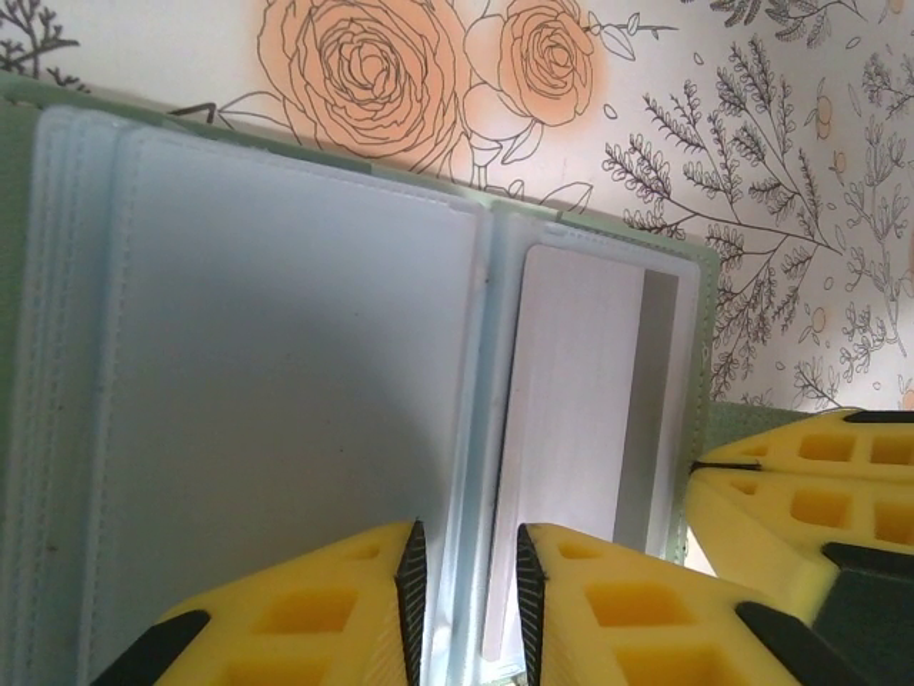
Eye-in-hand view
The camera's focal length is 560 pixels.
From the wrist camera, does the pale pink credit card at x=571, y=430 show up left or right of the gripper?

Right, that's it.

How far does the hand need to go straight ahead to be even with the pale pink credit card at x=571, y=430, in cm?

The pale pink credit card at x=571, y=430: 3.2 centimeters.

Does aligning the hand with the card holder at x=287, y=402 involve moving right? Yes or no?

No.

